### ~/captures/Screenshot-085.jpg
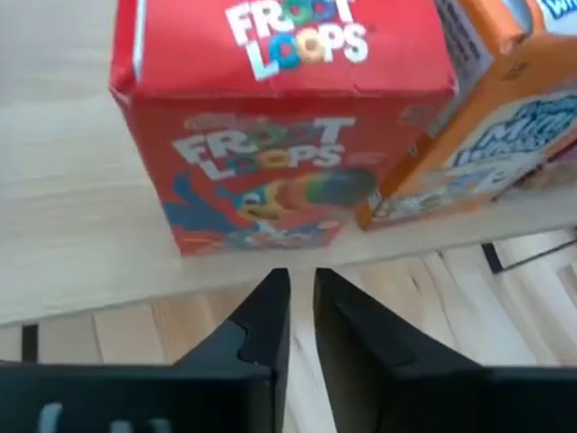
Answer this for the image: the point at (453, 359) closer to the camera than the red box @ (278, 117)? yes
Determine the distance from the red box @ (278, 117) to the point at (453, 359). 6.1 centimetres
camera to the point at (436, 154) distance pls 14.2 centimetres
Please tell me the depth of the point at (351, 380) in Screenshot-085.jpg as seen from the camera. 7.5 centimetres
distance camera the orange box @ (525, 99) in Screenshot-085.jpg 12.1 centimetres
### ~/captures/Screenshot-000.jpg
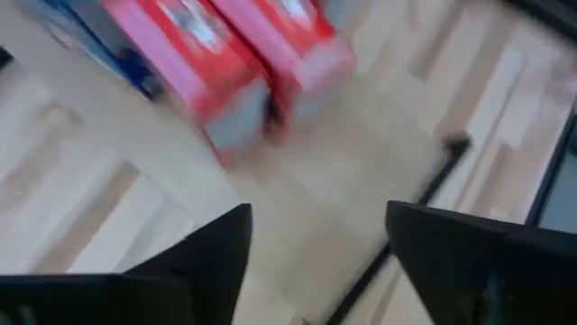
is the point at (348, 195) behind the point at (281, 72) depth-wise yes
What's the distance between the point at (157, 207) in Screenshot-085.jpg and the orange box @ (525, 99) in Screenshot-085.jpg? 15.4 centimetres
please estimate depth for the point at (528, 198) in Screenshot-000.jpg 46.7 centimetres
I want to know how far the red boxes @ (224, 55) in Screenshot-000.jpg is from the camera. 14.4 centimetres
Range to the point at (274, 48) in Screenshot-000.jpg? 14.8 centimetres
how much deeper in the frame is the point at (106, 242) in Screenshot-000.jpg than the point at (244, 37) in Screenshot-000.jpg 20.7 centimetres
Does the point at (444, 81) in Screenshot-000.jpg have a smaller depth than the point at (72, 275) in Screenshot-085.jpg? no
